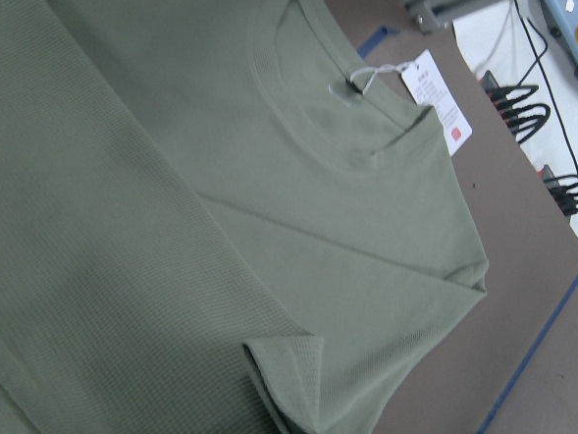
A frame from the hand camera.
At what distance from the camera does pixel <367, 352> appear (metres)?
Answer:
The camera is 0.409 m from pixel <367, 352>.
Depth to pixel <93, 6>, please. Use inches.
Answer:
Estimated at 11.5 in.
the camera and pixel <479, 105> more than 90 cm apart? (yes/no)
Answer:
No.
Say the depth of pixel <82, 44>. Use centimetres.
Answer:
Pixel <82, 44> sits about 29.1 cm away.
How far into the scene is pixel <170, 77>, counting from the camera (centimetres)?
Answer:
Maybe 31.7 cm.
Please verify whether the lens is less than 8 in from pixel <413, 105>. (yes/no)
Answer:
No.
